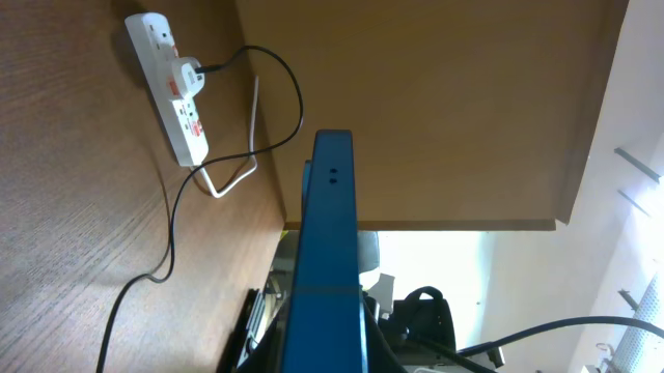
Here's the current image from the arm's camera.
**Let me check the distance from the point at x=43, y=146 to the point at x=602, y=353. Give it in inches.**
165.4 inches

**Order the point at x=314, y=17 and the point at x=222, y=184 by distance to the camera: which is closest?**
The point at x=222, y=184

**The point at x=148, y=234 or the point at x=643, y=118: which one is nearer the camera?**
The point at x=148, y=234

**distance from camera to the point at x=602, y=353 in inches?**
120.8 inches

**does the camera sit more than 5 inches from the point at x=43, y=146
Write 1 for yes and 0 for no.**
1

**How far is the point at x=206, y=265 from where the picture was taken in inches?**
21.9 inches

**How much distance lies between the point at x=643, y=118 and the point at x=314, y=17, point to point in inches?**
111.0 inches

